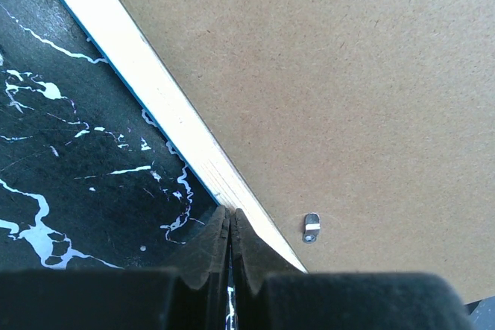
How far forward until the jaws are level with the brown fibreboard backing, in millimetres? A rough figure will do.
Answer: about 49 mm
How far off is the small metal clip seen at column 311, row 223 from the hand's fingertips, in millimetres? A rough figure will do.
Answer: about 61 mm
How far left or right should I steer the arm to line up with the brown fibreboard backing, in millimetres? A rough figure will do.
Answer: right by 71 mm
